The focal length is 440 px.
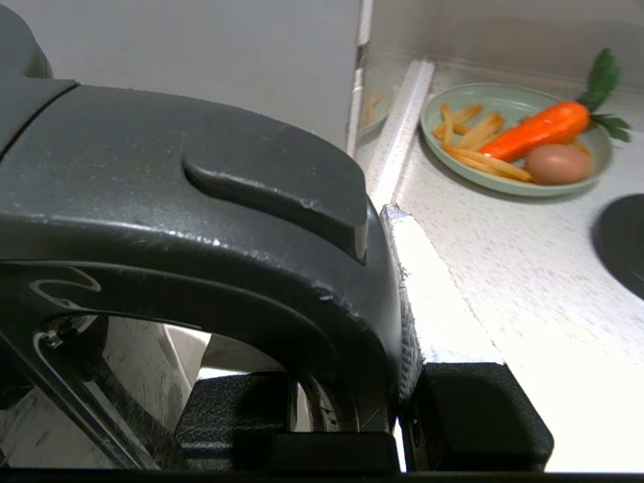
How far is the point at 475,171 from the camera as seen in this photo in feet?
1.447

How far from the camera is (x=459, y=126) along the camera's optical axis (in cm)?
51.3

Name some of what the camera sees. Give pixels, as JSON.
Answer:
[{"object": "electric kettle", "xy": [162, 221]}]

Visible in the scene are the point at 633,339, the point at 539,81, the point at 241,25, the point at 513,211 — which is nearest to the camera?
the point at 241,25

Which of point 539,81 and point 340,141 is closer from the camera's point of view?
point 340,141

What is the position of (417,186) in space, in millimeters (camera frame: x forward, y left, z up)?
(454, -97, 56)

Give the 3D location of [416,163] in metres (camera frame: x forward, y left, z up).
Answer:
(0.480, -0.101, 0.084)

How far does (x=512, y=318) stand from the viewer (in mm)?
348

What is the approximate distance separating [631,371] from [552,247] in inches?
4.77

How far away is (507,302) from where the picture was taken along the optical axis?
1.176 feet

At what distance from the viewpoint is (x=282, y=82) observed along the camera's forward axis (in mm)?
196

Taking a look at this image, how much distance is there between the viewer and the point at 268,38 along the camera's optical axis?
0.183 meters

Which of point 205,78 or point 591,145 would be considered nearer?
point 205,78

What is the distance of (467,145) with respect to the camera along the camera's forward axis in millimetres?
480

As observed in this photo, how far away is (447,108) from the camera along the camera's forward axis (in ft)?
1.744

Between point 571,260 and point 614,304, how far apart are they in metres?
0.049

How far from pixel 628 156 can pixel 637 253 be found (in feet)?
0.570

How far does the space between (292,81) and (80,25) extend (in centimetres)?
11.0
